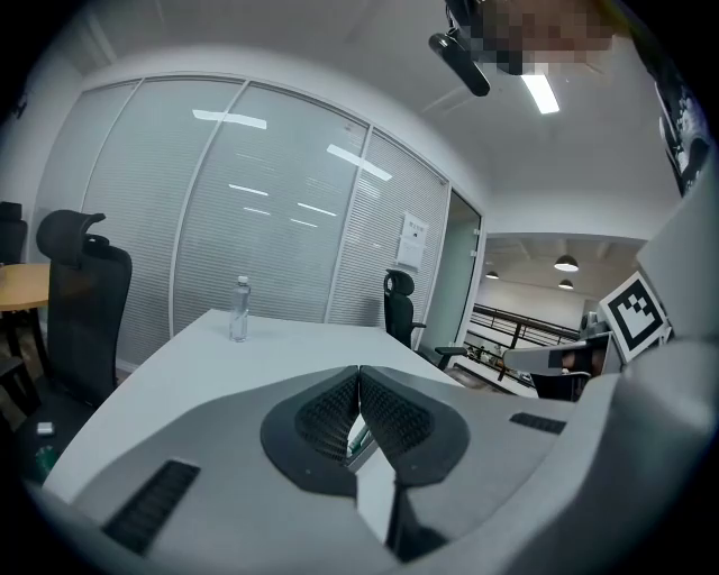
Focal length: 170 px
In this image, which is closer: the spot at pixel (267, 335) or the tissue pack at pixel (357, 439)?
The tissue pack at pixel (357, 439) is nearer the lens.
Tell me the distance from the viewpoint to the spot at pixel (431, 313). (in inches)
Approximately 79.9 in.
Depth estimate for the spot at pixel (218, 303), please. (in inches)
I'd estimate 36.2 in.
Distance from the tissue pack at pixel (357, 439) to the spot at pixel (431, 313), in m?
About 2.065 m apart.
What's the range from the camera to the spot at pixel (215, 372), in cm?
Looks like 33.9 cm.
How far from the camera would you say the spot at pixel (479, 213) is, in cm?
It's about 205.9 cm away.
